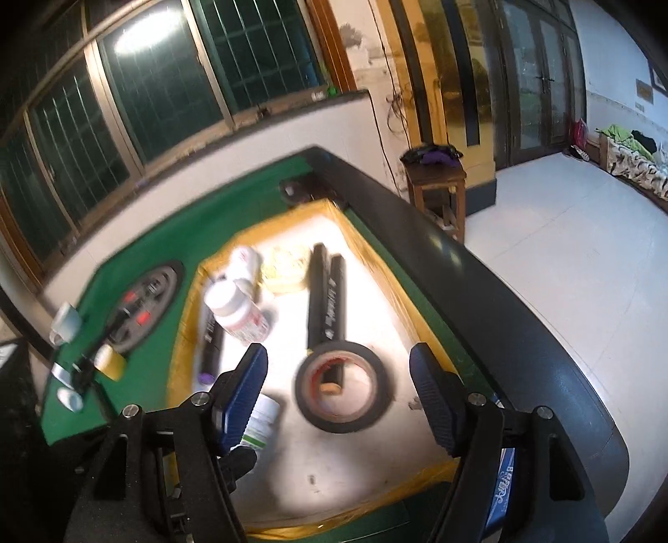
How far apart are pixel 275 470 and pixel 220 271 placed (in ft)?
0.795

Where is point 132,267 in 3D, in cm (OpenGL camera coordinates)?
(-49.9, 3.6, -48.9)

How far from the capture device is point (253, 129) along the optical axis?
1.111 m

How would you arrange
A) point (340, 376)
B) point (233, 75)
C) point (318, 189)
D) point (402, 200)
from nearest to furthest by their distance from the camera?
point (340, 376), point (402, 200), point (318, 189), point (233, 75)

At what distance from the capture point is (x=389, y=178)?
1556 millimetres

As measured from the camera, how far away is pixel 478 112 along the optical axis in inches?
41.53

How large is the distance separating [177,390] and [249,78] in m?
1.596

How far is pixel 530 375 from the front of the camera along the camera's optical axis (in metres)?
0.143

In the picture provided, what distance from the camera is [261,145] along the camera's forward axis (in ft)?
3.873

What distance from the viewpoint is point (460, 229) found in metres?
1.151

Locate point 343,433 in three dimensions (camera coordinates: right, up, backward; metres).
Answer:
(0.005, -0.096, -0.143)

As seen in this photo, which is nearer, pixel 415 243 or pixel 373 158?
pixel 415 243

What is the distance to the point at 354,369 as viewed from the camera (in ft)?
0.596

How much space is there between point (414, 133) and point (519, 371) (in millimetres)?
1580

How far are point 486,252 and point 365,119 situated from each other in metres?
1.015

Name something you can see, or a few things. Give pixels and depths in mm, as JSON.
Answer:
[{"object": "red core", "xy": [344, 386], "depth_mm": 175}, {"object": "green-label bottle", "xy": [261, 422], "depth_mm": 151}]

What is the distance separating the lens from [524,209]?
54.91 inches

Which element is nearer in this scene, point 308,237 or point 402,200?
point 308,237
